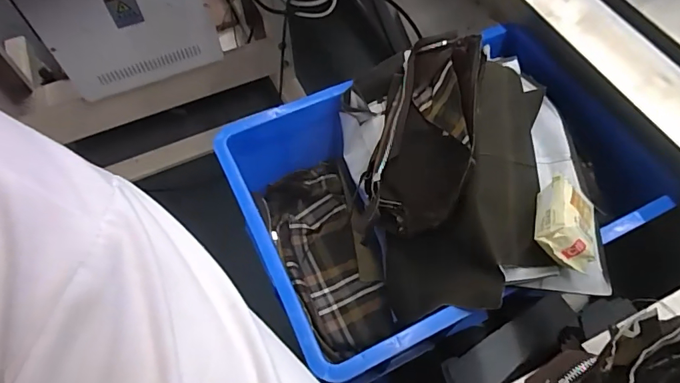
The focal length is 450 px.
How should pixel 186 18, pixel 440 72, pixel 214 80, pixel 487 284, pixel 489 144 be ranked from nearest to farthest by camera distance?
pixel 487 284
pixel 489 144
pixel 440 72
pixel 186 18
pixel 214 80

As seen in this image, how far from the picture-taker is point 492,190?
53.3 centimetres

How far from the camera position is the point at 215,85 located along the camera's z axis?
4.243 ft

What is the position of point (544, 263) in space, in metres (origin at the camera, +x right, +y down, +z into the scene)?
(0.234, 0.083, 0.517)

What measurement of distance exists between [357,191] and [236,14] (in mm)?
1126

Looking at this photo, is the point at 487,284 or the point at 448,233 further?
the point at 448,233

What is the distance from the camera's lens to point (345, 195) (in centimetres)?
70.8

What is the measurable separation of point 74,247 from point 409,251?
48.5 cm

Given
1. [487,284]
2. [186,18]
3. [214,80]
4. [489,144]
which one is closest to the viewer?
[487,284]

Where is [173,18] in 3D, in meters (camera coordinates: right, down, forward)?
(-0.375, -0.390, 1.019)

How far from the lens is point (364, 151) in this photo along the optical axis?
2.215ft

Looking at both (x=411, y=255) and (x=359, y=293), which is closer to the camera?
(x=411, y=255)

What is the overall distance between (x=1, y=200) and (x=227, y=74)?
122.2cm

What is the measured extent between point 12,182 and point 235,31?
1570 mm

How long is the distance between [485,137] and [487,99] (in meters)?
0.050

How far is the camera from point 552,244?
0.477 meters

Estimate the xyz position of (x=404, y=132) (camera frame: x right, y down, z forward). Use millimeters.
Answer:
(89, -82, 627)

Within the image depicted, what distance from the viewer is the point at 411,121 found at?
62.7 centimetres

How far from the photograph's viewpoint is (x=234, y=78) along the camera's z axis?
1295 millimetres

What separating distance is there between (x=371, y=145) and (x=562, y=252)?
0.300 m

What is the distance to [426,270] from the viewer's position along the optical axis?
565mm

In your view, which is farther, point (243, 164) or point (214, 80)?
point (214, 80)

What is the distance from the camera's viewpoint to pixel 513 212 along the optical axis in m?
0.534
